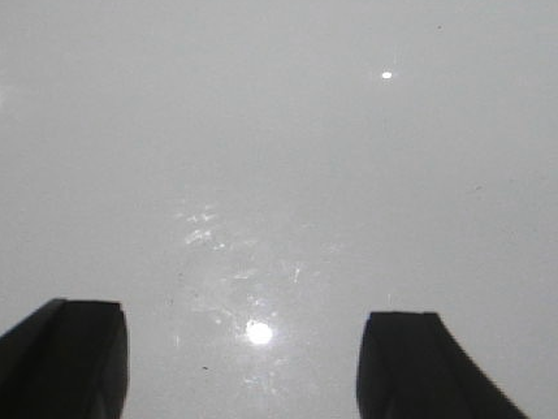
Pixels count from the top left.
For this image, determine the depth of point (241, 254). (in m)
0.429 m

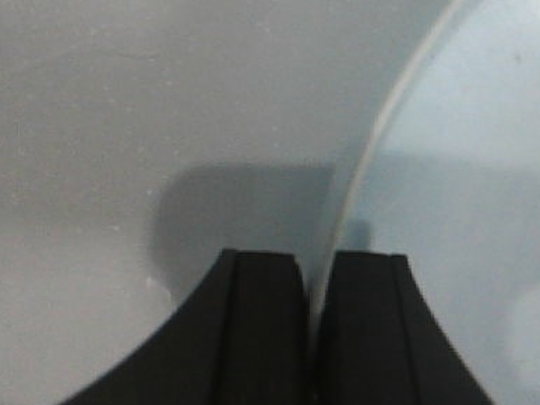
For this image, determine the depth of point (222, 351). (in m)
0.088 m

